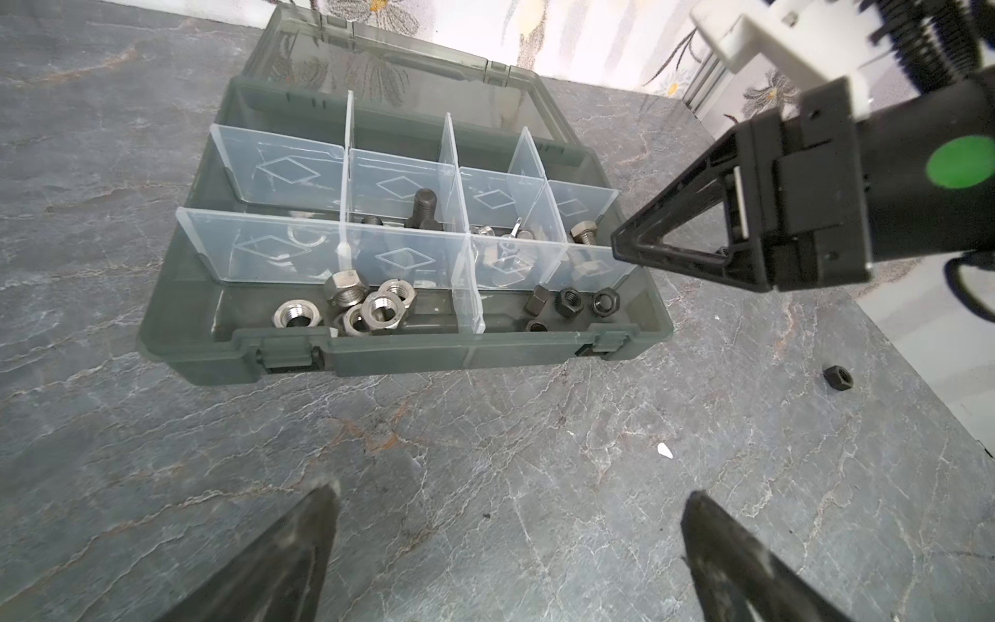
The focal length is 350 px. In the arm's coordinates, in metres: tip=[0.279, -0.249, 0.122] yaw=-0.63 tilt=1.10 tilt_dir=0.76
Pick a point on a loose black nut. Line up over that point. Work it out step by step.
Loose black nut: at (839, 377)
Spot straight below the gripper: (435, 536)
Error right in the image ≈ 0.387 m
Error up in the image ≈ 0.128 m
Image right, in the arm's axes = (cos(yaw), sin(yaw)) = (cos(-0.63), sin(-0.63)) = (0.808, -0.589)
Image up, in the arm's axes = (-sin(yaw), cos(yaw)) = (0.589, 0.808)
Move = error right × image right + error up × image up = 0.387 × (0.808, -0.589) + 0.128 × (0.589, 0.808) = (0.388, -0.125) m
Target = tip + move = (0.279, -0.249) + (0.388, -0.125) = (0.667, -0.374) m
Length of the move = √(0.388² + (-0.125)²) = 0.408 m
Lined up before moving (within 0.02 m)? 0.408 ≥ 0.02, so no
